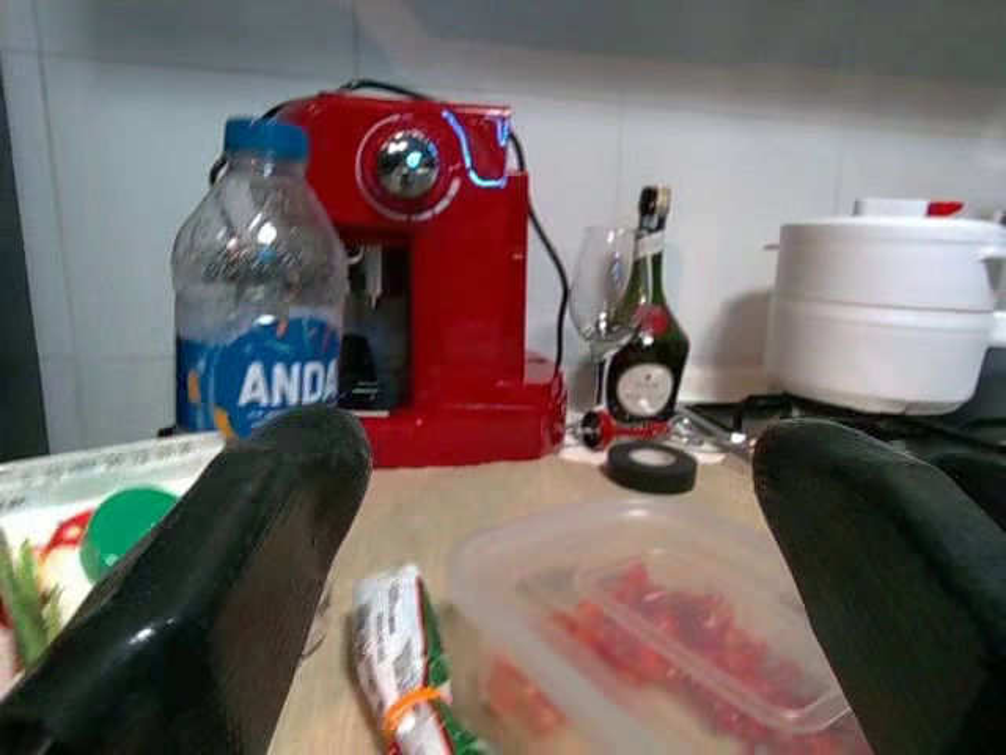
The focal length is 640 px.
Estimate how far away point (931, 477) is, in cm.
7.3
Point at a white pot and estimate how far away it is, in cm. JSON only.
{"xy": [885, 321], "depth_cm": 55.3}
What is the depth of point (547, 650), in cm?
19.5
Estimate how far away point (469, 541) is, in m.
0.26
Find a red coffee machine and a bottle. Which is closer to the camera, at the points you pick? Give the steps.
Red coffee machine: pixel (417, 189), depth ≈ 46.7 cm
Bottle: pixel (260, 255), depth ≈ 22.9 cm
Compare the depths: 22.9 < 46.7
Closer to the camera: bottle
